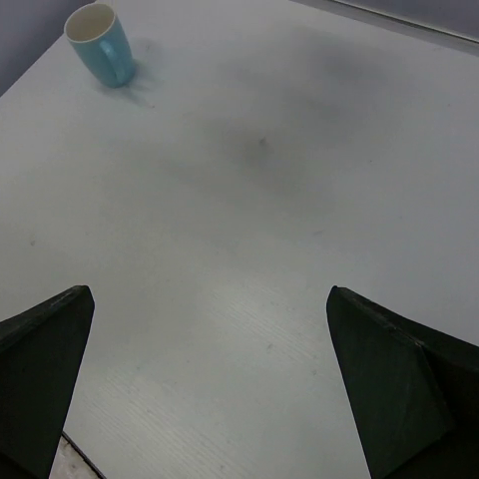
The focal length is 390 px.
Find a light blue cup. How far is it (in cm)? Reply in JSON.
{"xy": [94, 32], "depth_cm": 60.2}
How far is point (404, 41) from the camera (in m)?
0.558
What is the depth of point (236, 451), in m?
0.396
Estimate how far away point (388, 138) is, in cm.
50.0
